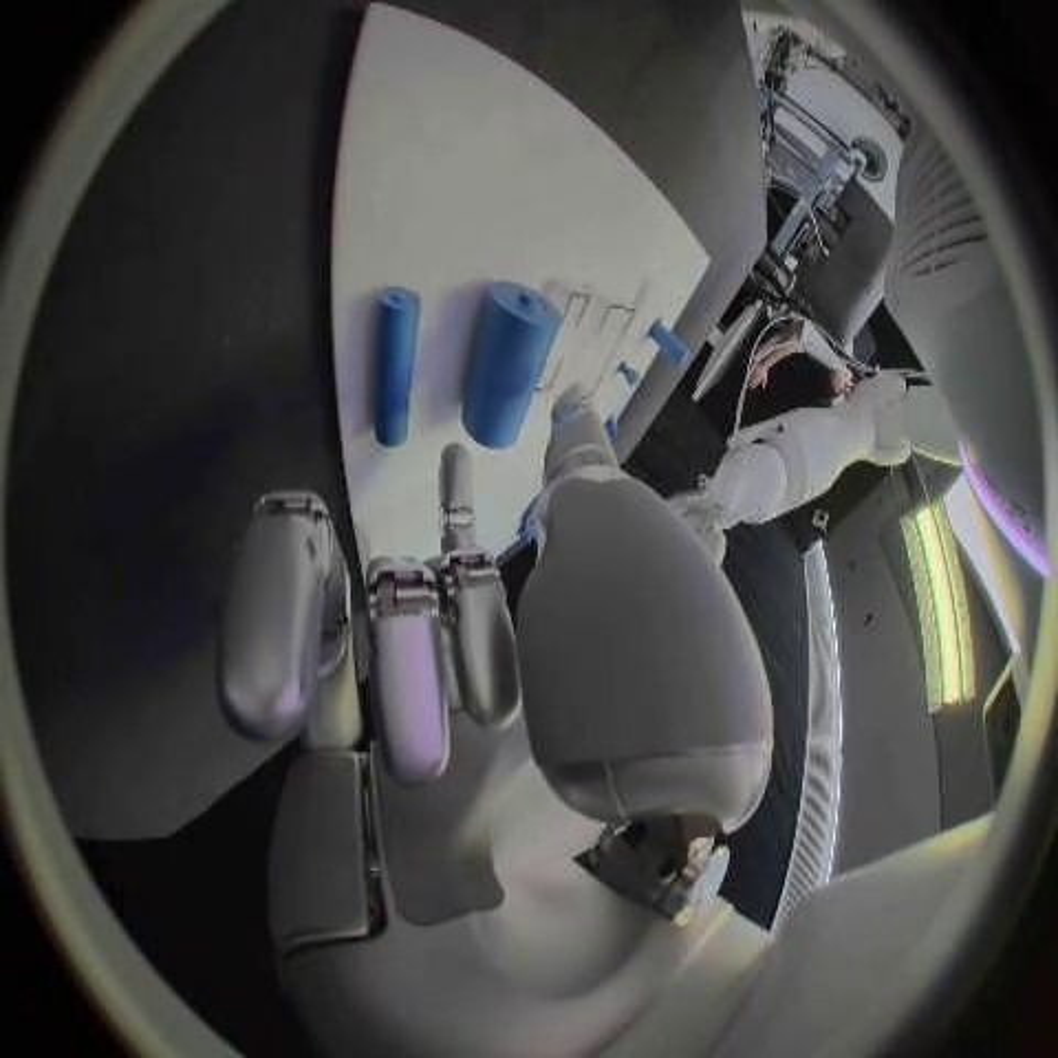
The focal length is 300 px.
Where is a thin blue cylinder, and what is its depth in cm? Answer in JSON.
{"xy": [393, 364], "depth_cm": 8.5}
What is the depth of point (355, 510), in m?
0.141
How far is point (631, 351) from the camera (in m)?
0.269
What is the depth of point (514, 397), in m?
0.126
